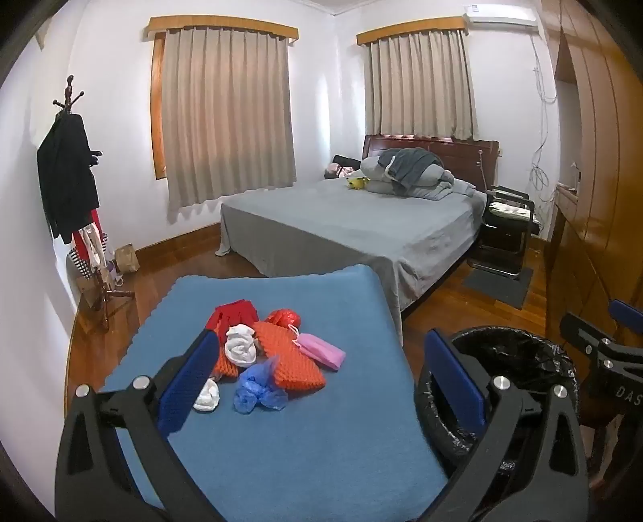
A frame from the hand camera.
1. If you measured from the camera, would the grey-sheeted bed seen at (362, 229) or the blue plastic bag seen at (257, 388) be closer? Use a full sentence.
When the grey-sheeted bed seen at (362, 229) and the blue plastic bag seen at (257, 388) are compared by distance to the camera, the closer is the blue plastic bag.
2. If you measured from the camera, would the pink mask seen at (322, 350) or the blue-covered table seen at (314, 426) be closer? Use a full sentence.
When the pink mask seen at (322, 350) and the blue-covered table seen at (314, 426) are compared by distance to the camera, the closer is the blue-covered table.
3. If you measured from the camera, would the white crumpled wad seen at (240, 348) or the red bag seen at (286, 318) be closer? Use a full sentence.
When the white crumpled wad seen at (240, 348) and the red bag seen at (286, 318) are compared by distance to the camera, the closer is the white crumpled wad.
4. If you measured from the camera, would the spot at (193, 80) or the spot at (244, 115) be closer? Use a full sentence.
When the spot at (193, 80) and the spot at (244, 115) are compared by distance to the camera, the closer is the spot at (193, 80).
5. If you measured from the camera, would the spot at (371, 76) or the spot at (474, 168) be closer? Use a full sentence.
When the spot at (371, 76) and the spot at (474, 168) are compared by distance to the camera, the closer is the spot at (474, 168).
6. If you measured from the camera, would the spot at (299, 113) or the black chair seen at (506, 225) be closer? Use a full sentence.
When the spot at (299, 113) and the black chair seen at (506, 225) are compared by distance to the camera, the closer is the black chair seen at (506, 225).
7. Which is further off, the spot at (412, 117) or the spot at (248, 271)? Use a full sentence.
In this photo, of the spot at (412, 117) and the spot at (248, 271), the more distant one is the spot at (412, 117).
